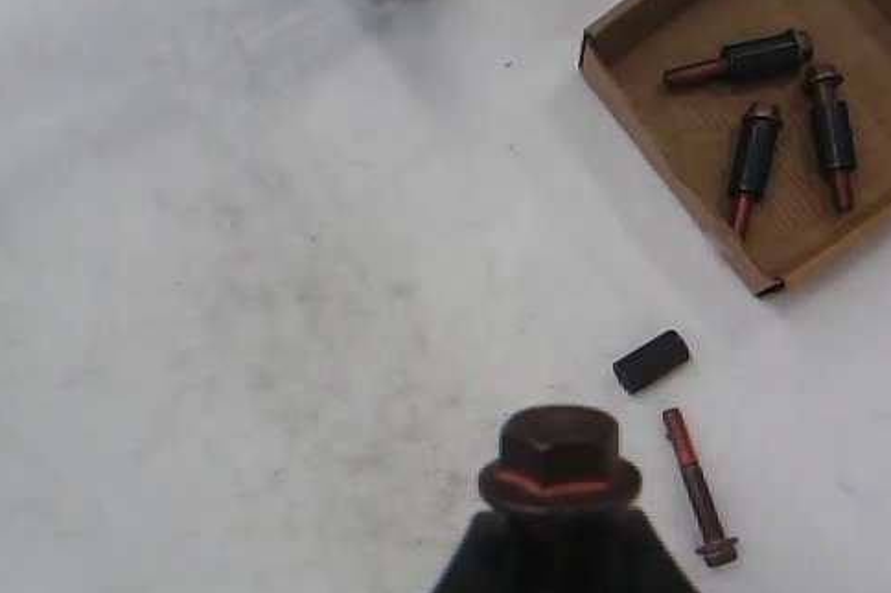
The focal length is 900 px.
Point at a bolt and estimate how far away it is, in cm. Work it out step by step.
Position in the image: (720, 549)
Edge pixels: (665, 426), (725, 563)
Size in the image = √((725 − 665)² + (563 − 426)²) = 150 px
Real size ≈ 6.8 cm
Depth = focal length × real size / size in the image = 900 × 6.8 / 150 = 40.8 cm
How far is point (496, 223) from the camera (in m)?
0.445
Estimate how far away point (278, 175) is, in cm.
44.3
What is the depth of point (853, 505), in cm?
43.4
